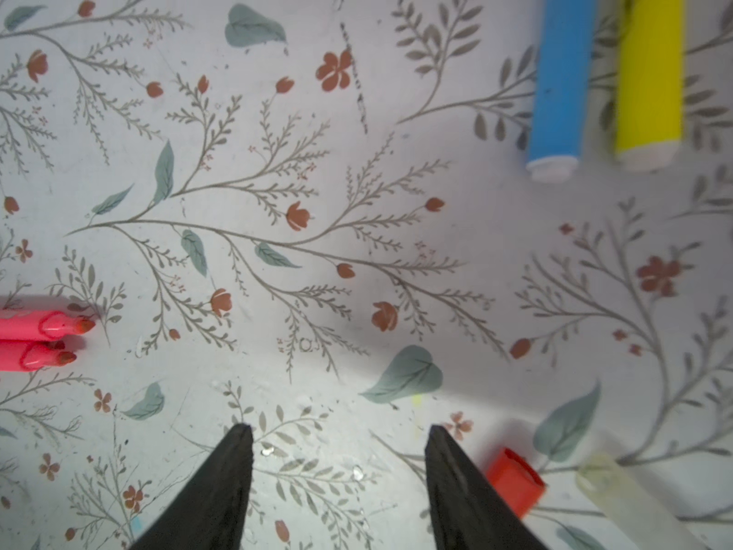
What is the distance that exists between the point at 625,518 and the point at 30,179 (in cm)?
31.2

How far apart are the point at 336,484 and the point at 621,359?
12.1 cm

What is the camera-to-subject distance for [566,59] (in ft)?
0.356

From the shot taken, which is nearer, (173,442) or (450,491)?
(450,491)

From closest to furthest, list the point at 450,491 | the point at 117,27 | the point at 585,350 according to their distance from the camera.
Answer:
the point at 450,491
the point at 585,350
the point at 117,27

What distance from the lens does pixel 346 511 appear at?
0.137 metres

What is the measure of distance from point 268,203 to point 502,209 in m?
0.098

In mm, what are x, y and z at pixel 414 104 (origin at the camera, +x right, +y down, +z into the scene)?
(19, -65, 126)

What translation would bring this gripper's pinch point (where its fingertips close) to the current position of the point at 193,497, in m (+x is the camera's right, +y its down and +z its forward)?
(-0.027, -0.004, -0.032)

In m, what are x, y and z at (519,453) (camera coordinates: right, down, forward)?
(0.058, 0.064, 0.126)

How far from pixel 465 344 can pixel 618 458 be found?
0.063 m

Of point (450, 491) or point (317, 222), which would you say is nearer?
point (450, 491)

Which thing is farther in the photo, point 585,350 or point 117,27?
point 117,27

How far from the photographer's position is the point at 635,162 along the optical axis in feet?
0.368

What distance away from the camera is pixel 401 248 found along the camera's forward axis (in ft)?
0.423

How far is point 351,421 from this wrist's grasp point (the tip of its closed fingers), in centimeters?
4.1

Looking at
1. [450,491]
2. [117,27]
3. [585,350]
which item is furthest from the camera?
[117,27]

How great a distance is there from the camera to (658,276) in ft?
0.387

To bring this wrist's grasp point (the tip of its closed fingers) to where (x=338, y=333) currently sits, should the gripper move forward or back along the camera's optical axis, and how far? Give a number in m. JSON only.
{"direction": "forward", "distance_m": 0.039}

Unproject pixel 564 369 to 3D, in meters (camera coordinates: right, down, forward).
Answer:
(0.073, 0.033, 0.123)

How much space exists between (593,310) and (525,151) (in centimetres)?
6.0

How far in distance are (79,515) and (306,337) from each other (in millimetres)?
164

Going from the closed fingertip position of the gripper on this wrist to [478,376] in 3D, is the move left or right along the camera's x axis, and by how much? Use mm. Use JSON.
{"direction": "right", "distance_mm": 53}

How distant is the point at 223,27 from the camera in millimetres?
135

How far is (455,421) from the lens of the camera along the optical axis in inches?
5.08

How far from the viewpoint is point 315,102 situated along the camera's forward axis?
5.15 inches

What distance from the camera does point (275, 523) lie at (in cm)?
14.2
